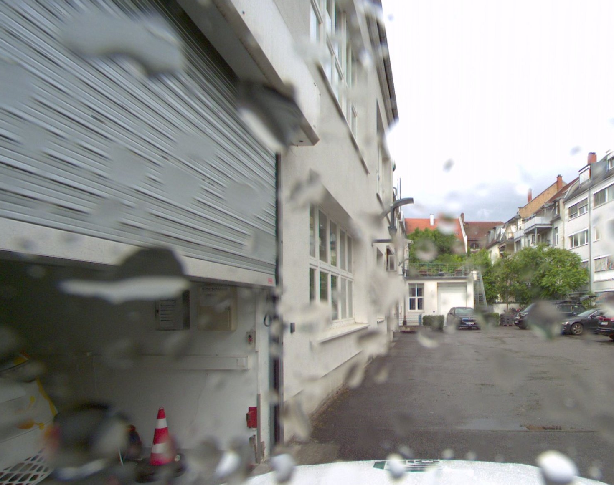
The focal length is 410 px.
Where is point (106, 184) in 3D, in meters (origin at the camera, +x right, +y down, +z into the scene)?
(-0.87, -0.24, 2.18)

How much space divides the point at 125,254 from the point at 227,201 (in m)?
1.18

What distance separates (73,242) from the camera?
1989 mm

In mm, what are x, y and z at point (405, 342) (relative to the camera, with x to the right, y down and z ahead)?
(3936, 3917, 15465)

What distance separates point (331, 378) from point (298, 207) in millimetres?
2764

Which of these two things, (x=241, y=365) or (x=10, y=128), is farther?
(x=241, y=365)

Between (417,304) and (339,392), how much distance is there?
27328mm

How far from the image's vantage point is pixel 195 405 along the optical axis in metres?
4.15

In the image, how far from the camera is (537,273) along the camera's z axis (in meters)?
34.4

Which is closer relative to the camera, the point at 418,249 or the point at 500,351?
the point at 500,351

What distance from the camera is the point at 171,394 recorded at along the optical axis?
4260 millimetres

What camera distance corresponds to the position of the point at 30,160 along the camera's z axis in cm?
184

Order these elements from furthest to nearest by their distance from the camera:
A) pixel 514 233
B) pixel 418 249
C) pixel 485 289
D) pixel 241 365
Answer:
pixel 418 249 → pixel 514 233 → pixel 485 289 → pixel 241 365

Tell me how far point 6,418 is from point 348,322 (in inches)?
275

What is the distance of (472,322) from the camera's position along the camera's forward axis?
23863 mm

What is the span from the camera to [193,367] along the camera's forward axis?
417 centimetres

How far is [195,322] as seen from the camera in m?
4.32

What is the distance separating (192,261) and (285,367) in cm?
188

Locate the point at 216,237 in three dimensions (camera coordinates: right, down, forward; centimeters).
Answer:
(-60, -2, 311)

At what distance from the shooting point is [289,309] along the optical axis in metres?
4.43

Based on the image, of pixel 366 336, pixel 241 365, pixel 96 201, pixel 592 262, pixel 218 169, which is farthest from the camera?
pixel 592 262

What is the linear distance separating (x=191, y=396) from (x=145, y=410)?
0.49 m

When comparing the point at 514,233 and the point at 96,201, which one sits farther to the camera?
the point at 514,233
